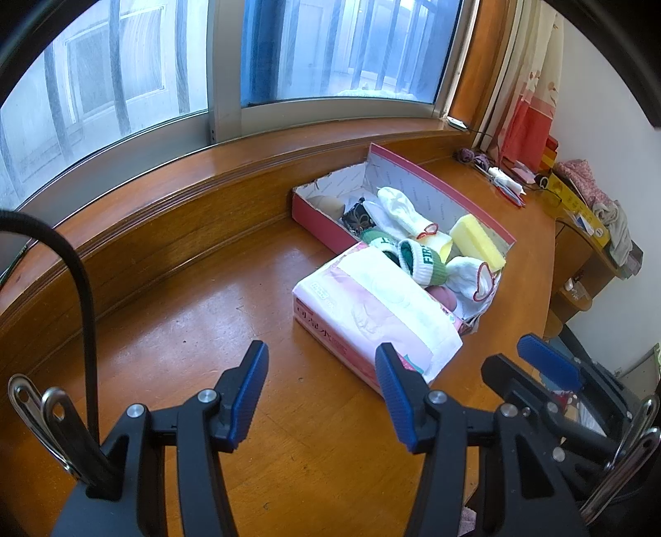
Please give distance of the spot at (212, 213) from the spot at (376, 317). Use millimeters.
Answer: Around 213 millimeters.
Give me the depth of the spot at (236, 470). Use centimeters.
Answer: Estimated at 16.2 centimeters.
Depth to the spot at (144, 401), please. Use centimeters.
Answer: I'd say 18.0 centimeters.
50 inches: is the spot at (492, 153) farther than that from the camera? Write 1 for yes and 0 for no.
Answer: 0
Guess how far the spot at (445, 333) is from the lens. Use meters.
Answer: Approximately 0.198 meters.
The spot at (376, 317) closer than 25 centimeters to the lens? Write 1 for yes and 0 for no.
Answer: 1
